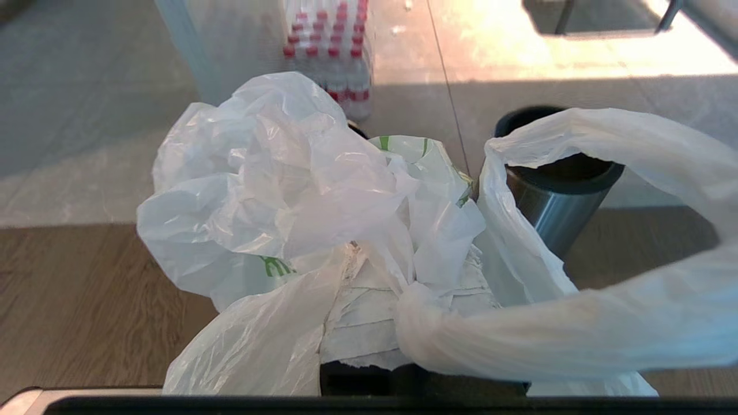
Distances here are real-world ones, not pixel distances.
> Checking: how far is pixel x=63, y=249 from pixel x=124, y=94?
About 63.6 centimetres
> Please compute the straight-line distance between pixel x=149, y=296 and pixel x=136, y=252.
About 13.3 centimetres
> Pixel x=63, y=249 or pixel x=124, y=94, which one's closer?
Pixel x=63, y=249
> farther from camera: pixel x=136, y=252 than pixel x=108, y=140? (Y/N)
N
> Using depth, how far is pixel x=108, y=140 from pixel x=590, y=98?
About 152.3 centimetres
